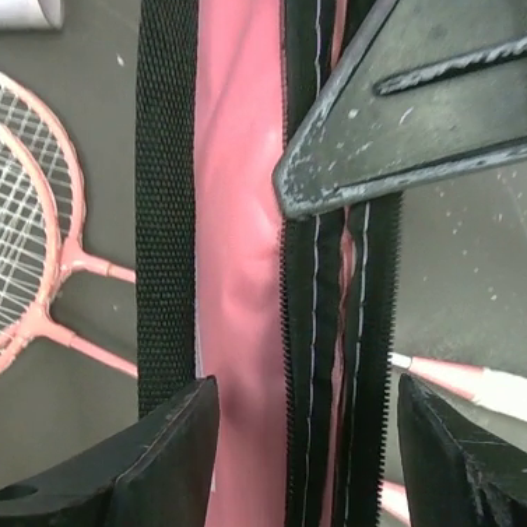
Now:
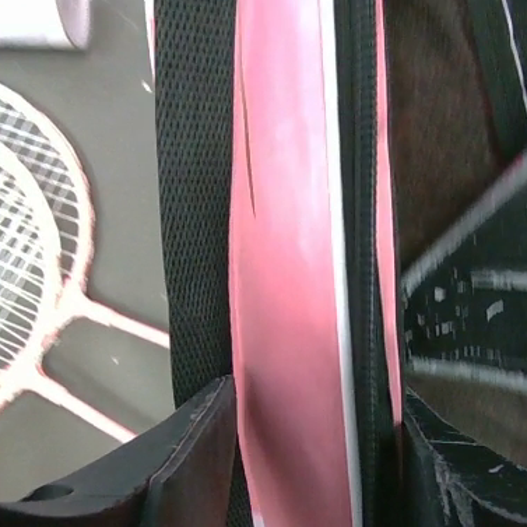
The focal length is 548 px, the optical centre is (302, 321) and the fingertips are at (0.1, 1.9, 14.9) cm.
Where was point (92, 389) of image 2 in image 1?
[97, 333]
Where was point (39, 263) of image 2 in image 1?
[41, 225]
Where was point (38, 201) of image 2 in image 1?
[34, 170]
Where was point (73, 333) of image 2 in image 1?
[74, 285]
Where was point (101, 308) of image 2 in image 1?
[98, 260]
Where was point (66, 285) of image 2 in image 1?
[65, 243]
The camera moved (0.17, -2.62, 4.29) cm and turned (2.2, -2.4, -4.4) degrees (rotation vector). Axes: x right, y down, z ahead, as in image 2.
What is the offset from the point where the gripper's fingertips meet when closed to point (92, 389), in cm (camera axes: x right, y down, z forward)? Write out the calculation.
In image 1: (97, 333)
Lens distortion: small
Corrected for the turn = (97, 333) rotated by (-2.2, 2.4, 4.4) degrees = (121, 339)
Disparity in y = 339 - 389 = -50 px
Pixels from centre = 339 - 321 = 18 px
Depth = (focal length · move down - pixels from centre · move ahead) / disparity = (548 · (-2.62) - 18 · 4.29) / (-50) = (-1435.76 - 77.22) / (-50) = -1512.98 / (-50) = 30.3 cm
Right of the camera = (x - centre x) · depth / focal length = (92 - 302) · 30.3 / 548 = -11.6 cm
Down from the camera = (y - centre y) · depth / focal length = (389 - 321) · 30.3 / 548 = 3.8 cm
Offset = (right, down, depth) - fingertips = (-11.6, 3.8, 30.3) - (0.1, 1.9, 14.9) = (-11.7, 1.9, 15.4) cm
Between the fingers? no
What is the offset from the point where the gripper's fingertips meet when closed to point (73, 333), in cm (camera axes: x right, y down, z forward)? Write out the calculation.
In image 1: (74, 285)
Lens distortion: small
Corrected for the turn = (74, 285) rotated by (-2.2, 2.4, 4.4) degrees = (104, 290)
Disparity in y = 290 - 333 = -43 px
Pixels from centre = 290 - 321 = -31 px
Depth = (focal length · move down - pixels from centre · move ahead) / disparity = (548 · (-2.62) - (-31) · 4.29) / (-43) = (-1435.76 - (-132.99)) / (-43) = -1302.77 / (-43) = 30.3 cm
Right of the camera = (x - centre x) · depth / focal length = (73 - 302) · 30.3 / 548 = -12.7 cm
Down from the camera = (y - centre y) · depth / focal length = (333 - 321) · 30.3 / 548 = 0.7 cm
Offset = (right, down, depth) - fingertips = (-12.7, 0.7, 30.3) - (0.1, 1.9, 14.9) = (-12.8, -1.2, 15.4) cm
Between the fingers? no
